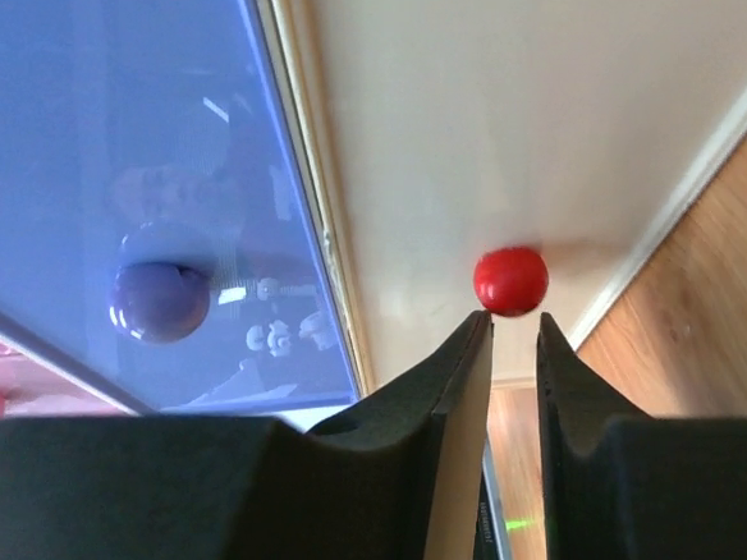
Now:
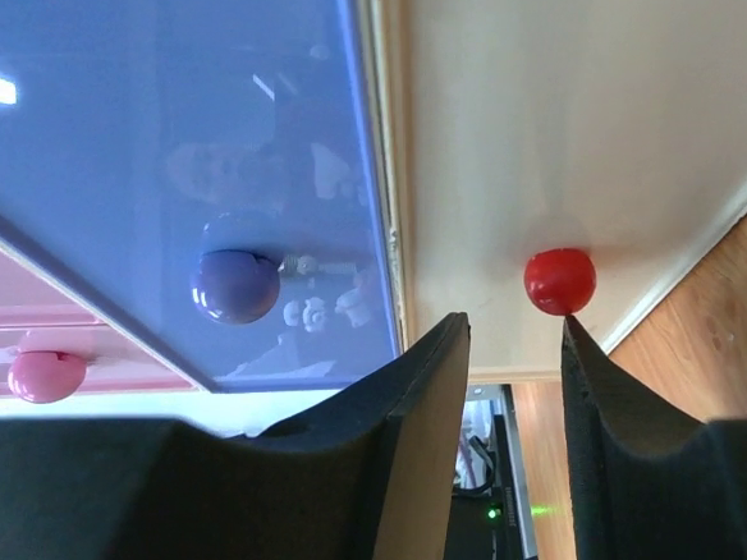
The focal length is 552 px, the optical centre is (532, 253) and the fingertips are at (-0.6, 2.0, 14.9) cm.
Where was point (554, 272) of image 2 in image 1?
[504, 272]
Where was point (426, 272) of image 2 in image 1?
[371, 279]
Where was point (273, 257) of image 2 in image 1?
[200, 269]
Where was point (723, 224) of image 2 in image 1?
[673, 211]
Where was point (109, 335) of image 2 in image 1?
[28, 367]
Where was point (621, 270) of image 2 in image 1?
[575, 266]
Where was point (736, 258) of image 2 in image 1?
[687, 246]
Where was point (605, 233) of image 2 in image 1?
[555, 228]
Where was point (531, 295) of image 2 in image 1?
[482, 299]
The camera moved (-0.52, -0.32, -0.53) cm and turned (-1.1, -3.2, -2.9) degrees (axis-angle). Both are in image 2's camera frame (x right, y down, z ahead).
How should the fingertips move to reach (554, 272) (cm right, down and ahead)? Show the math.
In image 1: (504, 272)
Lens distortion: small
With the camera's turn undone = (504, 272) rotated by (1.1, 3.2, 2.9) degrees = (534, 261)
Shift in x = 534 − 554 = -20 px
Pixels from centre = 534 − 532 = 2 px
Depth = (focal length × move right − pixels from centre × move ahead) / shift = (552 × (-0.52) − 2 × (-0.53)) / (-20) = (-287.04 − (-1.06)) / (-20) = -285.98 / (-20) = 14.3 cm
Right of the camera = (x − centre x) × depth / focal length = (554 − 532) × 14.3 / 552 = 0.6 cm
Down from the camera = (y − centre y) × depth / focal length = (272 − 253) × 14.3 / 552 = 0.5 cm
Offset = (right, down, depth) − fingertips = (0.6, 0.5, 14.3) − (-0.6, 2.0, 14.9) = (1.2, -1.5, -0.6) cm
If I closed now, would that point be between the fingertips? maybe
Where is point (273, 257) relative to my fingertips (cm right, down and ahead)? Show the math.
In image 1: (200, 269)
Lens distortion: small
With the camera's turn undone = (200, 269) rotated by (1.1, 3.2, 2.9) degrees = (241, 243)
Shift in x = 241 − 273 = -32 px
Pixels from centre = 241 − 532 = -291 px
Depth = (focal length × move right − pixels from centre × move ahead) / shift = (552 × (-0.52) − (-291) × (-0.53)) / (-32) = (-287.04 − 154.23) / (-32) = -441.27 / (-32) = 13.8 cm
Right of the camera = (x − centre x) × depth / focal length = (273 − 532) × 13.8 / 552 = -6.5 cm
Down from the camera = (y − centre y) × depth / focal length = (257 − 253) × 13.8 / 552 = 0.1 cm
Offset = (right, down, depth) − fingertips = (-6.5, 0.1, 13.8) − (-0.6, 2.0, 14.9) = (-5.9, -1.9, -1.1) cm
If I closed now, would that point be between the fingertips? no
